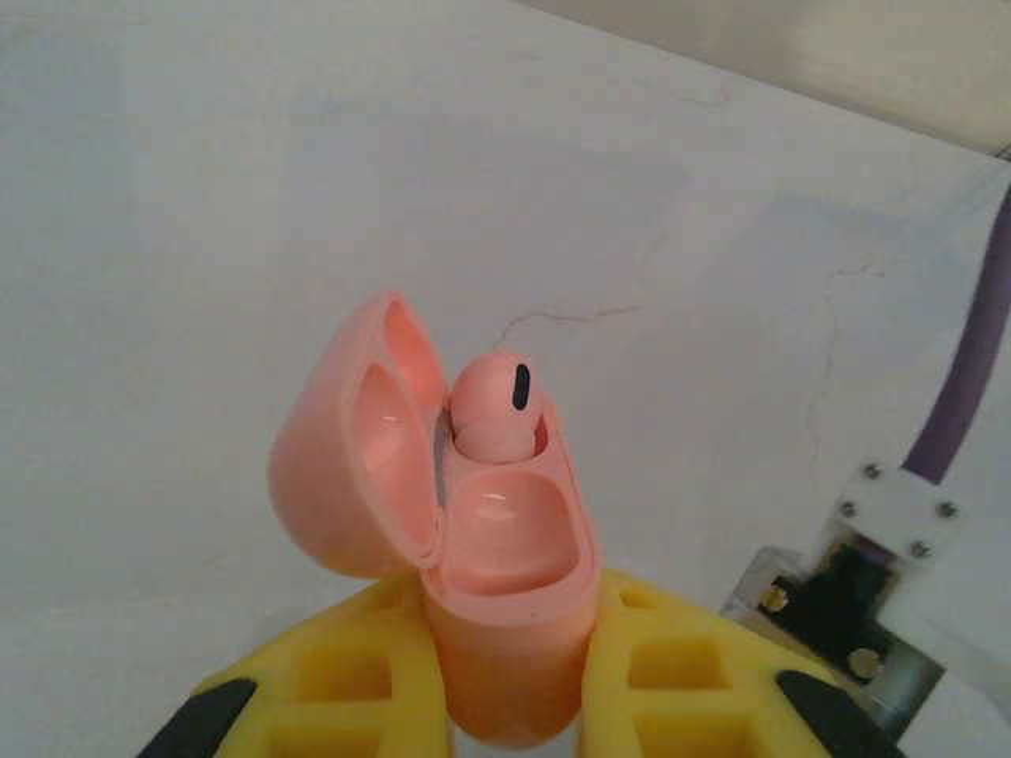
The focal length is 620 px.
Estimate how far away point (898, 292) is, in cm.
41.6
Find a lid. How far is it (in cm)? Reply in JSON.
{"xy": [353, 458], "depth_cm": 6.2}
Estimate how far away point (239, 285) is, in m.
0.224
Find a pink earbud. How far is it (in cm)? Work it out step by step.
Pixel: (496, 394)
Edge pixels: (451, 408), (541, 408)
Size in pixels = 541 - 451 = 90 px
Real size ≈ 1.4 cm
Depth = focal length * real size / size in pixels = 620 * 1.4 / 90 = 9.6 cm
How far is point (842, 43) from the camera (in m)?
0.558
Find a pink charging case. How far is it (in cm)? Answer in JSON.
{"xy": [507, 559], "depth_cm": 7.9}
